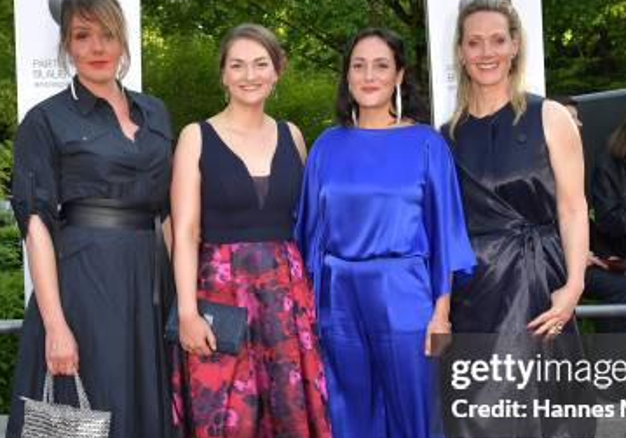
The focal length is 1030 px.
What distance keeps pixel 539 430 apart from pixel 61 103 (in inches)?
76.9

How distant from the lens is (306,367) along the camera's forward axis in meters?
3.72

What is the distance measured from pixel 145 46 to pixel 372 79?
19.0 m

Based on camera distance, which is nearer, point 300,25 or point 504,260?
point 504,260

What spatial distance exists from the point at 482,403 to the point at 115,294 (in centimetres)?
130

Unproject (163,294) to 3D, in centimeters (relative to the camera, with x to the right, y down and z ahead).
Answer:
(-53, 27, 368)

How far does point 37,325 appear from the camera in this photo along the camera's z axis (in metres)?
3.55

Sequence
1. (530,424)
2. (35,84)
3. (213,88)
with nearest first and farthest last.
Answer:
(530,424)
(35,84)
(213,88)

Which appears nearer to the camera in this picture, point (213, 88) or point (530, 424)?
point (530, 424)

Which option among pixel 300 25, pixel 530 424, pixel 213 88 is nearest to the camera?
pixel 530 424

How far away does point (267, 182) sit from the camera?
12.0 feet

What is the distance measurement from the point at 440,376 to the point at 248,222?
0.86 meters

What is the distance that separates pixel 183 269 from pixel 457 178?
984mm

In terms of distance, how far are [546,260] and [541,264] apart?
0.10 feet

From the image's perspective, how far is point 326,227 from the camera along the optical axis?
3.59 meters

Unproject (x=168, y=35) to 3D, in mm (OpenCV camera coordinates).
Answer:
(-2647, -3346, 19122)

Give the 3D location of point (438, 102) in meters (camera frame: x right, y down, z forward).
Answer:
(0.83, -0.77, 6.82)

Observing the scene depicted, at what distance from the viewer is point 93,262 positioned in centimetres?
351

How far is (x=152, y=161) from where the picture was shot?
3.58 m

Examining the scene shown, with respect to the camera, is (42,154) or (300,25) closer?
(42,154)

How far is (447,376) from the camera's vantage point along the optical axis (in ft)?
11.5

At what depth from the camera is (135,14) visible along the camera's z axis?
19.3 ft

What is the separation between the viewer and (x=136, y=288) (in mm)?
3577
